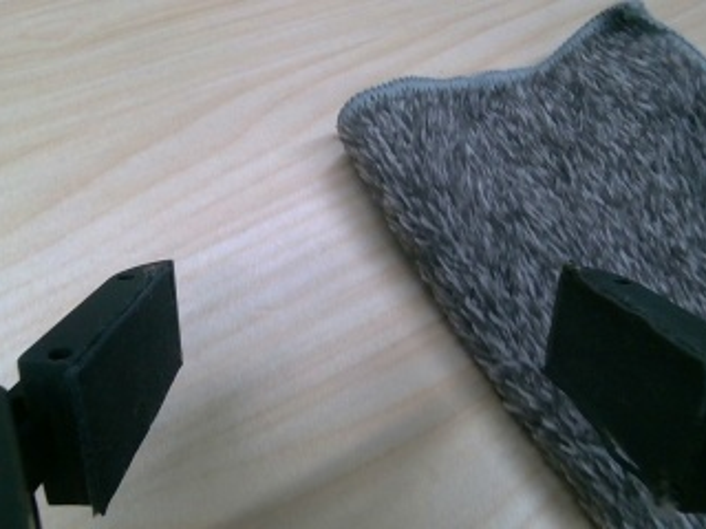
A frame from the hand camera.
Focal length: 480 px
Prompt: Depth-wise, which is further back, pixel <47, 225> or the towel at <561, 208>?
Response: towel at <561, 208>

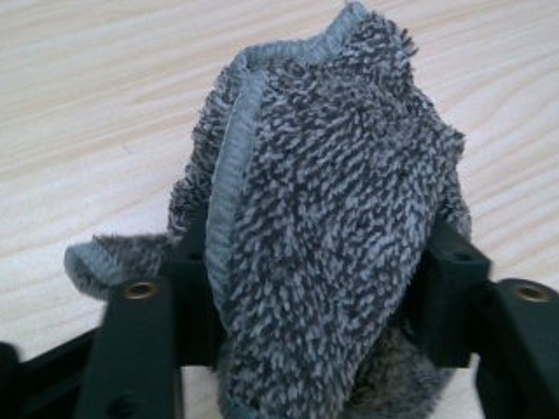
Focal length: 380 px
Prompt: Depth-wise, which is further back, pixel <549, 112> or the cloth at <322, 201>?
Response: pixel <549, 112>

